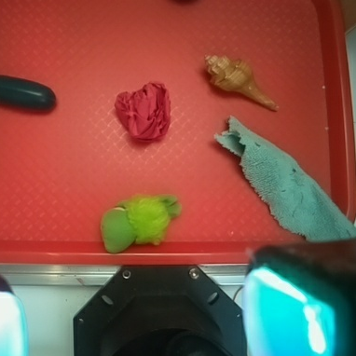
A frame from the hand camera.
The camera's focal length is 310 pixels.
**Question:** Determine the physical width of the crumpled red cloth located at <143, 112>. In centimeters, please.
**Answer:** About 4.8 cm.

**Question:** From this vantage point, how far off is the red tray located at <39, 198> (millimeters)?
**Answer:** About 285 mm.

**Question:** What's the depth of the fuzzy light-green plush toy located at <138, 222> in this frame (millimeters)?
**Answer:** About 255 mm.

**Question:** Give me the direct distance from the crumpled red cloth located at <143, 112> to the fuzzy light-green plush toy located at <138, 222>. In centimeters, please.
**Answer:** About 9.7 cm.

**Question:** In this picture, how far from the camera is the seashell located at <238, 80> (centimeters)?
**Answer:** About 28.3 cm.

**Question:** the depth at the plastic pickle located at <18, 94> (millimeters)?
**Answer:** About 275 mm.

